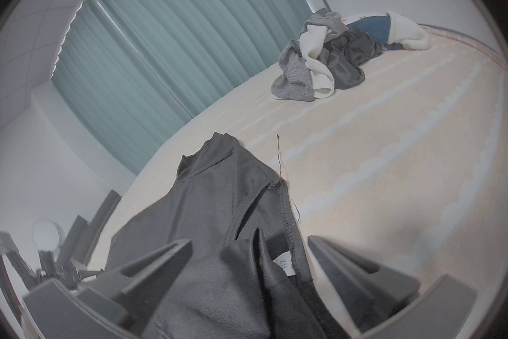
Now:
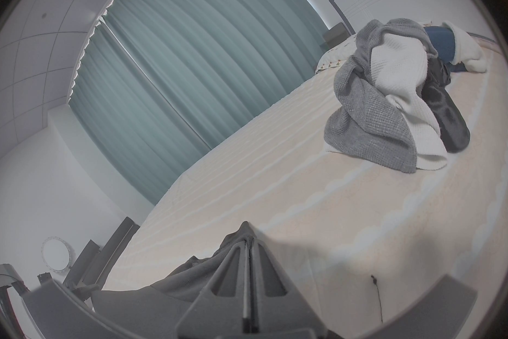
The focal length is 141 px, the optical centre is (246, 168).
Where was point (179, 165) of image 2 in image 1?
[163, 135]
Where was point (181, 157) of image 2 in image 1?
[164, 127]
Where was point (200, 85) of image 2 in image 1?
[186, 57]
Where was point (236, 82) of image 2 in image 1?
[220, 56]
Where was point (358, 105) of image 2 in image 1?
[287, 68]
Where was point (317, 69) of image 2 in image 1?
hidden
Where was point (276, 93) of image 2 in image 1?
[257, 67]
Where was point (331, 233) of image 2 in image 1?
[261, 130]
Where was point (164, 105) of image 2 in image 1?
[149, 76]
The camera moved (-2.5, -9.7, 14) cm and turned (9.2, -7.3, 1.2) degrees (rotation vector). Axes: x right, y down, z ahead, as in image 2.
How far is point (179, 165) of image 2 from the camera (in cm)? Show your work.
Same point in image 1: (163, 135)
Lens distortion: too large to triangulate
Estimated depth ≈ 171.2 cm
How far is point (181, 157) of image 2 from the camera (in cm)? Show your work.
Same point in image 1: (164, 127)
Lens distortion: too large to triangulate
Estimated depth ≈ 165.8 cm
